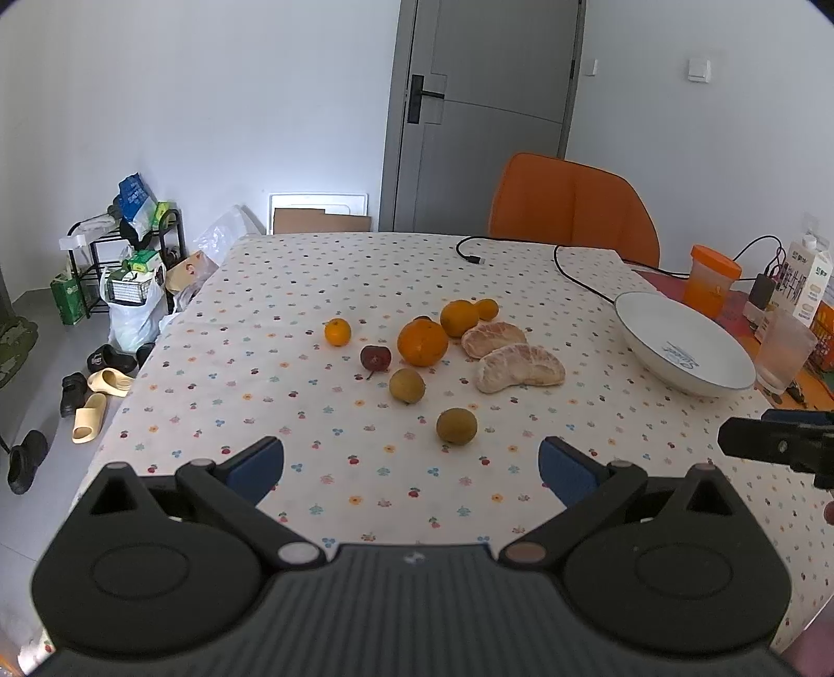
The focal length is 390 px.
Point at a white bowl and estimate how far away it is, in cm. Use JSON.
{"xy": [676, 341], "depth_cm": 42.7}
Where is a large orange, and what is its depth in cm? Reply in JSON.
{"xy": [421, 341], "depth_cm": 32.5}
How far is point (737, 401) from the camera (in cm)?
34.3
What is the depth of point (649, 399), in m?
0.334
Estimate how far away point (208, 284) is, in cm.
43.4
